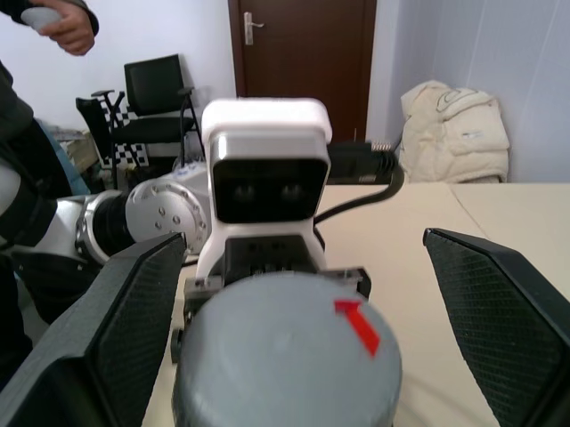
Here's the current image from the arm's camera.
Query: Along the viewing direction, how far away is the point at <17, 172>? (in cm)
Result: about 27.7 centimetres
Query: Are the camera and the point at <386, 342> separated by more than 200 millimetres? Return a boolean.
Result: false
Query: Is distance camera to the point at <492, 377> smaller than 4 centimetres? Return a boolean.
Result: false
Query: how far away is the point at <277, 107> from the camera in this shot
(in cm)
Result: about 12.8 centimetres
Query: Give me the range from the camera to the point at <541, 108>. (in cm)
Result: about 91.2 centimetres
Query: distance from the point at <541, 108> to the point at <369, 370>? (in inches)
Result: about 43.7 inches
